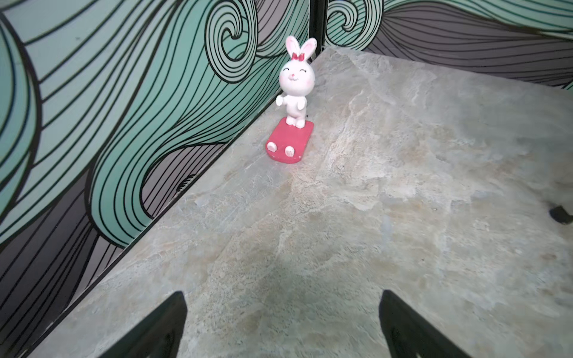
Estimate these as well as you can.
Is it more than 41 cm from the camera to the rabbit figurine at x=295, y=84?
Nope
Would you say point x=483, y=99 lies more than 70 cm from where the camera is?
Nope
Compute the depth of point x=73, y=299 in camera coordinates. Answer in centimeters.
Estimated at 22.4 cm.
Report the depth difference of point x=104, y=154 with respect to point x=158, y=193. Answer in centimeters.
Looks like -6.8 cm.
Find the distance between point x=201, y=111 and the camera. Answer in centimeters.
Roughly 28.7 cm from the viewpoint.
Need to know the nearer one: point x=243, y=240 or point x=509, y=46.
It's point x=243, y=240.
